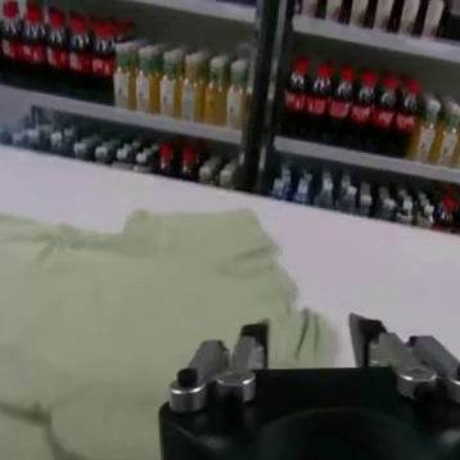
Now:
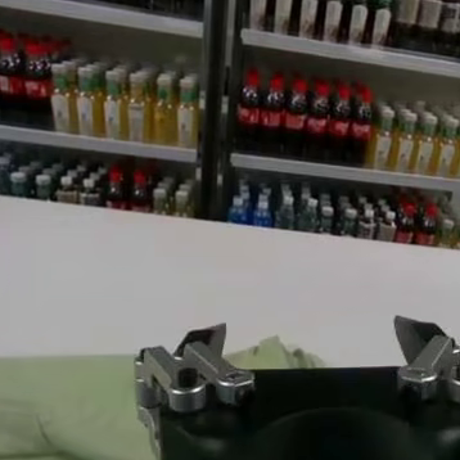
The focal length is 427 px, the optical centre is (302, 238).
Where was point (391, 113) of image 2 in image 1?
[437, 106]
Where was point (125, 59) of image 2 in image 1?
[182, 42]
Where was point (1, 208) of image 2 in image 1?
[59, 168]
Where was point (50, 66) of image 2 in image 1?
[115, 46]
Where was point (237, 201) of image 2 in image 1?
[278, 183]
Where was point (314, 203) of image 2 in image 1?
[353, 191]
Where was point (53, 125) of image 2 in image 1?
[114, 101]
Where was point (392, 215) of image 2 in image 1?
[431, 209]
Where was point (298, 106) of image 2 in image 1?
[343, 94]
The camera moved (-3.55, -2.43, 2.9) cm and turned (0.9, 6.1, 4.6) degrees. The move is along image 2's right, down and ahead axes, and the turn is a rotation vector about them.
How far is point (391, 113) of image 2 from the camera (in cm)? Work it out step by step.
In image 1: (437, 106)
Lens distortion: small
With the camera's turn undone = (437, 106) rotated by (-0.9, -6.1, -4.6) degrees = (378, 108)
Shift in x = 378 - 391 = -13 px
Pixels from centre = 378 - 302 = 76 px
Depth = (focal length * move right - pixels from centre * move ahead) / shift = (427 * (-3.55) - 76 * 2.9) / (-13) = (-1515.85 - 220.4) / (-13) = -1736.25 / (-13) = 133.6 cm
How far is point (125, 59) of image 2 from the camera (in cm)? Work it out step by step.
In image 1: (182, 42)
Lens distortion: small
With the camera's turn undone = (182, 42) rotated by (-0.9, -6.1, -4.6) degrees = (116, 55)
Shift in x = 116 - 125 = -9 px, too small to triangulate
Depth ~ 145.3 cm
